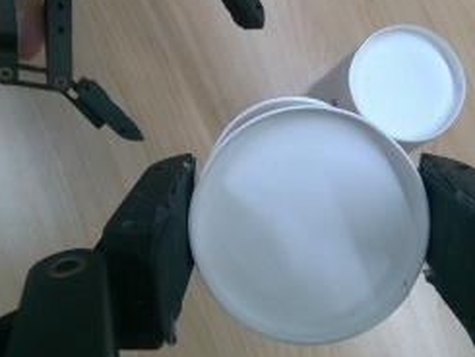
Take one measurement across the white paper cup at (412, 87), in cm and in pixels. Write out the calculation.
True span: about 5.5 cm
Edge pixels: (351, 54), (458, 112)
Apparent span = sqrt((458 - 351)^2 + (112 - 54)^2) = 122 px
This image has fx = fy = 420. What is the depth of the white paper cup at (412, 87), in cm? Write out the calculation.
Distance from the camera = focal length * true span / apparent span = 420 * 5.5 / 122 = 18.9 cm
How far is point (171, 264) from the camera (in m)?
0.078
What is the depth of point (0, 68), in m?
0.185
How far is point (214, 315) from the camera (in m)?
0.332
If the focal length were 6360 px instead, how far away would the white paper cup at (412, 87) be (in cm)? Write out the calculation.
Distance from the camera = focal length * true span / apparent span = 6360 * 5.5 / 122 = 286.7 cm
